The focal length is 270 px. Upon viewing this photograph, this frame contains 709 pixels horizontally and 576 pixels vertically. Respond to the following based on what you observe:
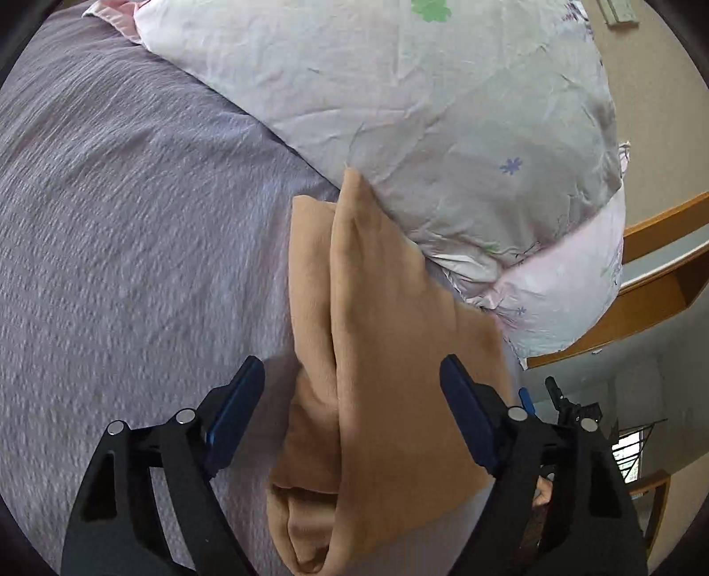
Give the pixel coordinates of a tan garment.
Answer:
(390, 337)

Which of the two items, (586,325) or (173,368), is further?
(586,325)

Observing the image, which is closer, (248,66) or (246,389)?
(246,389)

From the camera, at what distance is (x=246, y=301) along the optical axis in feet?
0.413

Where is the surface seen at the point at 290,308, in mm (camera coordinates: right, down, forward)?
(-34, 11, 146)

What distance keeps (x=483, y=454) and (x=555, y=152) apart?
236mm

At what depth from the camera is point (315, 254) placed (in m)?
0.151

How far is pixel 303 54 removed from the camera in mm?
110

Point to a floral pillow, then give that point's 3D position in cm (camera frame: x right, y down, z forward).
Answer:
[421,110], at (4.2, -10.9, 13.9)

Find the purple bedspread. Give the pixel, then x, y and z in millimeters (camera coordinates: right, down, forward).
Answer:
(133, 248), at (-92, -17, 87)

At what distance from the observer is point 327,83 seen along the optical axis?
0.125 metres

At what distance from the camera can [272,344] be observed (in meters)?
0.130

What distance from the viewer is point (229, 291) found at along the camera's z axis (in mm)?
120

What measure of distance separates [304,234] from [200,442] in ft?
0.396

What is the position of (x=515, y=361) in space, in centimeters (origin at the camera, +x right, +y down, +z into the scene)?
(44.3, 20.0, 63.5)

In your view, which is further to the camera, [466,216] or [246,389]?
[466,216]

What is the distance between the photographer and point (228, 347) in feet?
0.366

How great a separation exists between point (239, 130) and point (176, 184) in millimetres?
61

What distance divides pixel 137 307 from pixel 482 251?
0.306m

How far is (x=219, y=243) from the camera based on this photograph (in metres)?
0.122
